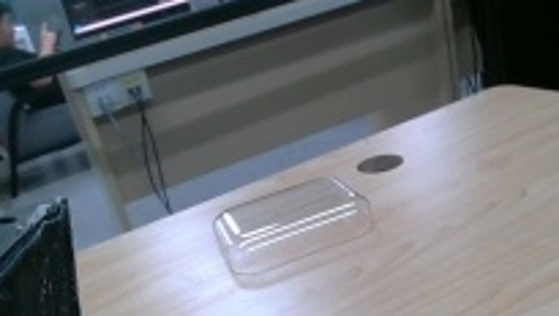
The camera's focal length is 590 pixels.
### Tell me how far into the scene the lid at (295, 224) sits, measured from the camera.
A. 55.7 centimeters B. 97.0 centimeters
A

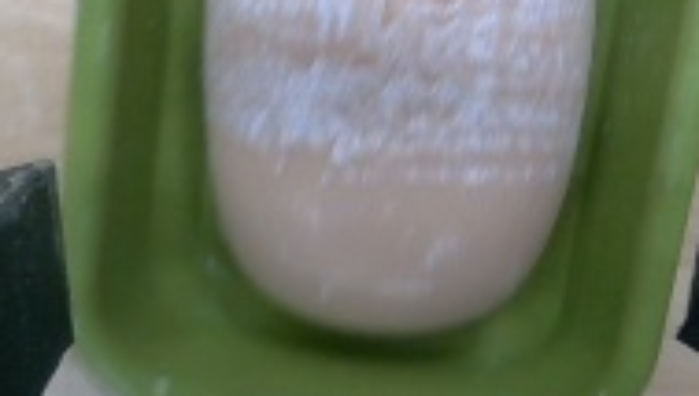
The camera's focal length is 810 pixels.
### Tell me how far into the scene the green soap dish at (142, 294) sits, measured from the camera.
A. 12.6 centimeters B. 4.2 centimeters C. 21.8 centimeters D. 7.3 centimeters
A

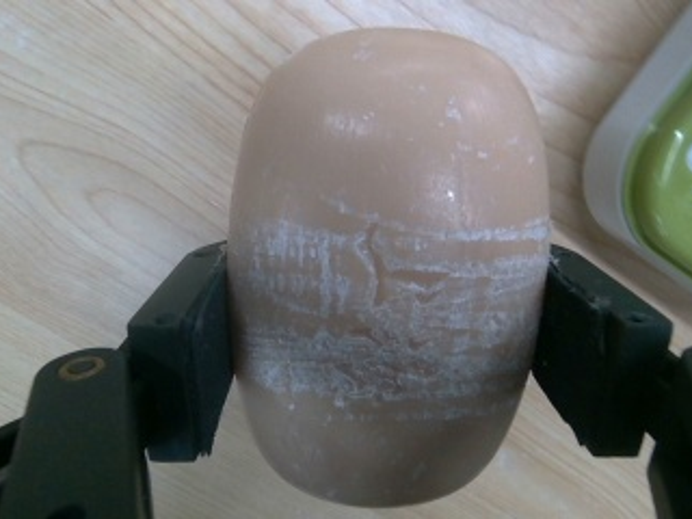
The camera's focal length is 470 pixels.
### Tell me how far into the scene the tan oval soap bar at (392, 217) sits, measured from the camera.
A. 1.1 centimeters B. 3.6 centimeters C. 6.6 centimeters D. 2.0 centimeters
C

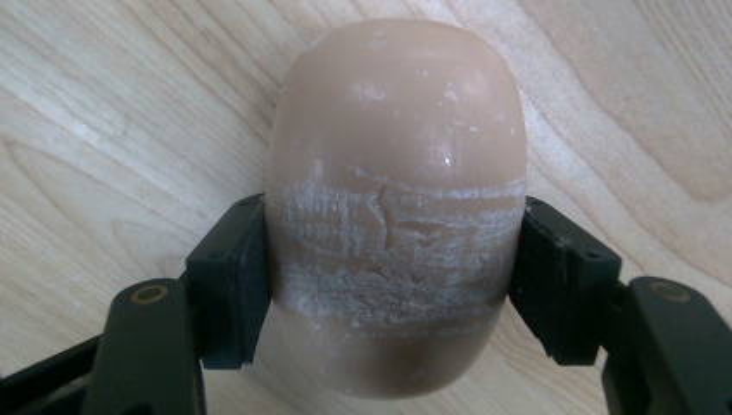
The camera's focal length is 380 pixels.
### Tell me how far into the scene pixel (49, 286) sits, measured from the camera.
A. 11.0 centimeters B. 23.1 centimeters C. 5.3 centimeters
A

